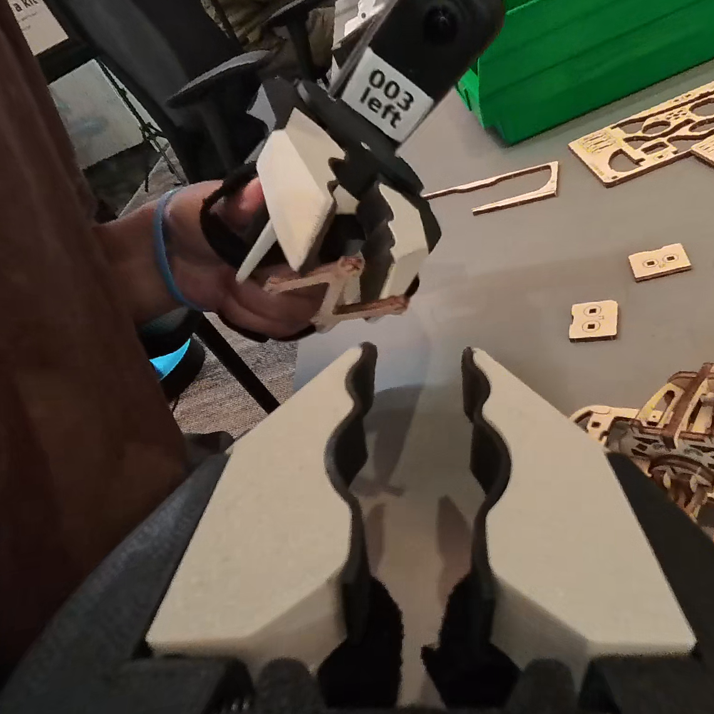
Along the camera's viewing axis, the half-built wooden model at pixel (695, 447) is 14.8 cm out.
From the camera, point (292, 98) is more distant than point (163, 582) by 15.8 cm.
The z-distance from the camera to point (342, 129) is 23.5 cm.
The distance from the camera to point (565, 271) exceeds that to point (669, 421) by 16.3 cm.
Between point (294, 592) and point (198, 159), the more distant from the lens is point (198, 159).
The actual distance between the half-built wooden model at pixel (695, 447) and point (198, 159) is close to 136.1 cm.
